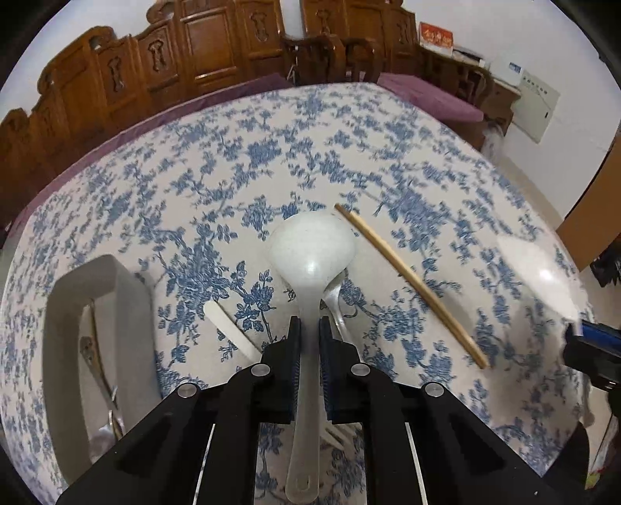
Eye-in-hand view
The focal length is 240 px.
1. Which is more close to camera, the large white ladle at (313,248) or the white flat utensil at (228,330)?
the large white ladle
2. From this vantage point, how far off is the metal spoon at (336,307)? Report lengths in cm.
18.2 cm
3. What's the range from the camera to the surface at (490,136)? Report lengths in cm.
106.1 cm
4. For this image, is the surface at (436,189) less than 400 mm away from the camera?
yes
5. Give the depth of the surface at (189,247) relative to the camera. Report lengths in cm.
21.8 cm
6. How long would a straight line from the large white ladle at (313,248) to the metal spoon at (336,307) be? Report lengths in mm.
74 mm
